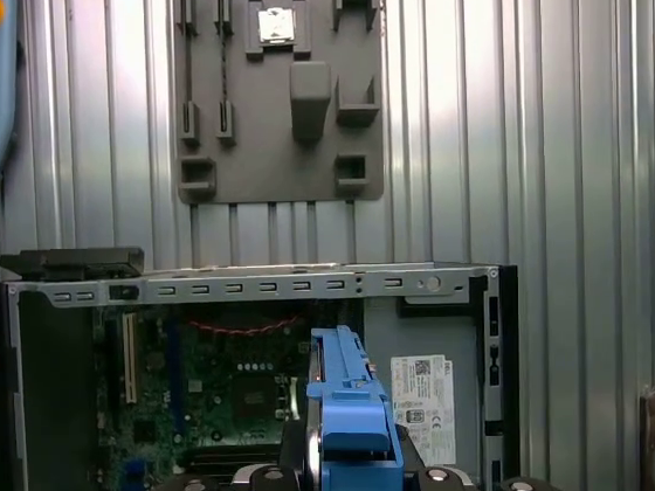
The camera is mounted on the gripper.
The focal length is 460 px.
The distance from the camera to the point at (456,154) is 19.1 in.
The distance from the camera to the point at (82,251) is 12.7 in.
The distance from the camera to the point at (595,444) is 19.1 in.
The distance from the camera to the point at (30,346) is 12.3 in.
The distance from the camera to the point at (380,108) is 18.7 in.
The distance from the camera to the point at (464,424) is 12.5 in.
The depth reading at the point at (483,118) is 19.2 in.
